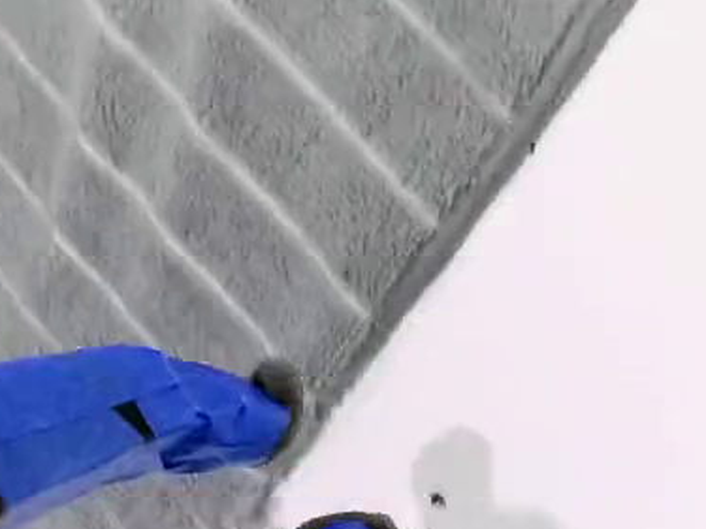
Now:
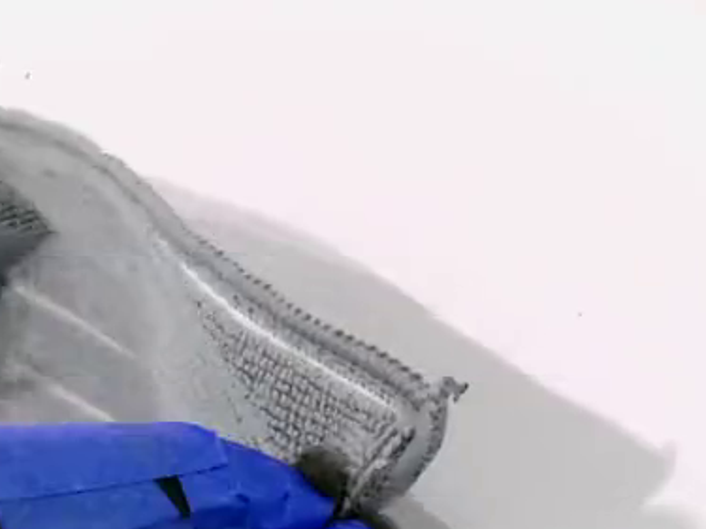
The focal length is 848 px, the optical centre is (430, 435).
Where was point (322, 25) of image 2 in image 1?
out of view
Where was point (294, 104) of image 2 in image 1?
out of view
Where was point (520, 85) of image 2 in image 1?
out of view
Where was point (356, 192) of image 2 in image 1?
out of view
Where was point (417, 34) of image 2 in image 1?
out of view
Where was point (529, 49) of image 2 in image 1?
out of view
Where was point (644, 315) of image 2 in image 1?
out of view
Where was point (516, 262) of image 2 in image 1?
out of view
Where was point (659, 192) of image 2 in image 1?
out of view
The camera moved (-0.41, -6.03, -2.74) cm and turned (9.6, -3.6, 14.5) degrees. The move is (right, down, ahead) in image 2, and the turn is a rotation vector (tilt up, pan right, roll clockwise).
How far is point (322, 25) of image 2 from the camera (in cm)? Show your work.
Match in image 1: out of view, so can't triangulate
Estimated depth ≈ 20.8 cm
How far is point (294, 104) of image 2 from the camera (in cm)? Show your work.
Match in image 1: out of view, so can't triangulate
Estimated depth ≈ 21.4 cm
